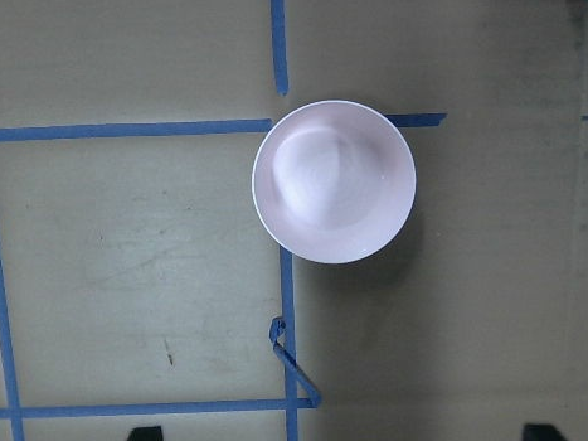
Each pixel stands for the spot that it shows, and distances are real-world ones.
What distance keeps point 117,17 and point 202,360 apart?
286 mm

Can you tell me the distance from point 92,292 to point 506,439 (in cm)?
38.2

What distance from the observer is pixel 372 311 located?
0.491 m

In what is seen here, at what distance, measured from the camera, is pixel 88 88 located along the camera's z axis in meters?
0.456

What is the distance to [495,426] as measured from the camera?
51.1cm

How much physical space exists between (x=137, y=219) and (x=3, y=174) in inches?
4.42

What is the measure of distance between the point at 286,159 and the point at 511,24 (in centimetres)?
20.2

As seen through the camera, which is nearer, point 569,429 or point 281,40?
point 281,40

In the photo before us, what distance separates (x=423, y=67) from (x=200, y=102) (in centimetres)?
17.6

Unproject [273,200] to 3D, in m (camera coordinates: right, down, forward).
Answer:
(-0.016, -0.015, 0.458)

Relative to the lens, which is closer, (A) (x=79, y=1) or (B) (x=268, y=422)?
(A) (x=79, y=1)

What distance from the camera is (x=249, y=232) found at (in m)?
0.478

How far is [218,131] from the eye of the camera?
18.17 inches

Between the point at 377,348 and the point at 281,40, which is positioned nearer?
the point at 281,40

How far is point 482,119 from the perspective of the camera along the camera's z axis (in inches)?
18.05

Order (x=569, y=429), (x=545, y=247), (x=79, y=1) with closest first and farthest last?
(x=79, y=1)
(x=545, y=247)
(x=569, y=429)

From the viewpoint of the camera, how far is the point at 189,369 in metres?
0.502

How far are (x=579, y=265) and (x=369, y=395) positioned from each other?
0.208m

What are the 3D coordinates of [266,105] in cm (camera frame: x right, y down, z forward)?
(-2.2, -9.1, 45.8)

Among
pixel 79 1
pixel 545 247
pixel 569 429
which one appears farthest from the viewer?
pixel 569 429

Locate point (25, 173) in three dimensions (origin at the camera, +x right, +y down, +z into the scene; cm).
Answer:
(-21.5, -3.8, 46.9)

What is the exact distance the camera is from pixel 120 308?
491 millimetres

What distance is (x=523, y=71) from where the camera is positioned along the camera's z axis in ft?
1.479
